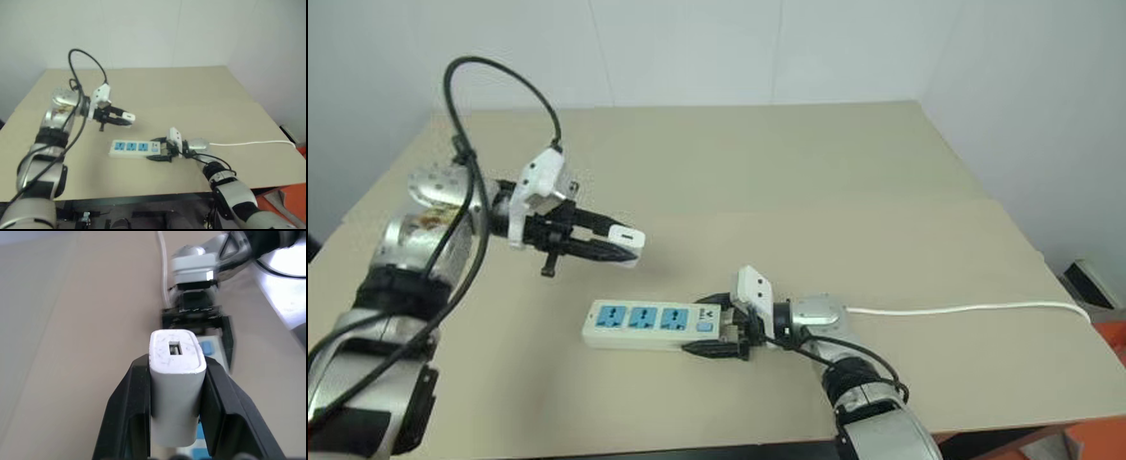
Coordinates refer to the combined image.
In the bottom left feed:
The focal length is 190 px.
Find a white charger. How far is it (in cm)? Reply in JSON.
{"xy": [174, 388], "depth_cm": 7.1}
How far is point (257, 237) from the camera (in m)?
0.255
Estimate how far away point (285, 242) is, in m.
0.267
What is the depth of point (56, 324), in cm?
34.8
